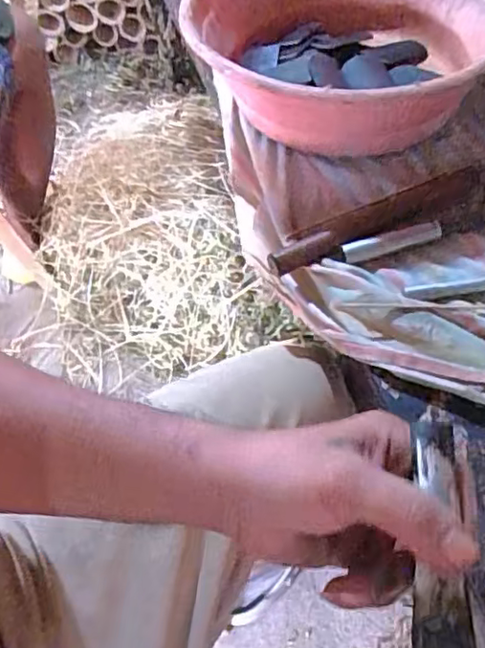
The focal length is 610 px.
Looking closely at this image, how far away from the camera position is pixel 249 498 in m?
0.283

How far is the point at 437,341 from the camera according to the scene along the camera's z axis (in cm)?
45.5

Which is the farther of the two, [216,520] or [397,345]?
[397,345]

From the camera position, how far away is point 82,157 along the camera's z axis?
108.5 centimetres

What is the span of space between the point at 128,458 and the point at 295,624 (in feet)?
2.181

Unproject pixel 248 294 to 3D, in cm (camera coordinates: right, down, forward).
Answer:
(1.2, -5.0, 102.8)

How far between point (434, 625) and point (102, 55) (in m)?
1.583

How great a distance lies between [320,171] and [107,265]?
0.578 metres

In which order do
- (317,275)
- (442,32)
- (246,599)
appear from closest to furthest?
(317,275) → (442,32) → (246,599)

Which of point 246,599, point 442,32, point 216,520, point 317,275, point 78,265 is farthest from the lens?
point 78,265

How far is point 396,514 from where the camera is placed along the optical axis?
248 millimetres

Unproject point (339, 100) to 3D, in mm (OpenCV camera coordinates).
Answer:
(79, -181, 489)

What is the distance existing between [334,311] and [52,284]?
76.3cm

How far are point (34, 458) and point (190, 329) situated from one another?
75.3 cm

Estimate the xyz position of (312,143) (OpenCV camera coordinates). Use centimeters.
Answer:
(6.8, -17.3, 57.8)

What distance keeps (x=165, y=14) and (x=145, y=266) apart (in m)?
0.640

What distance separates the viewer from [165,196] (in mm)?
1020

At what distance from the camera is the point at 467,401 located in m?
0.429

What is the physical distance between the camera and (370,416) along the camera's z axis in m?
0.296

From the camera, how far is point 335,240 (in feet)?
1.745

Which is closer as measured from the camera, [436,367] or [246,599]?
[436,367]

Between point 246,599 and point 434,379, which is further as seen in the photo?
point 246,599

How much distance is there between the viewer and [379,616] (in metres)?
0.832
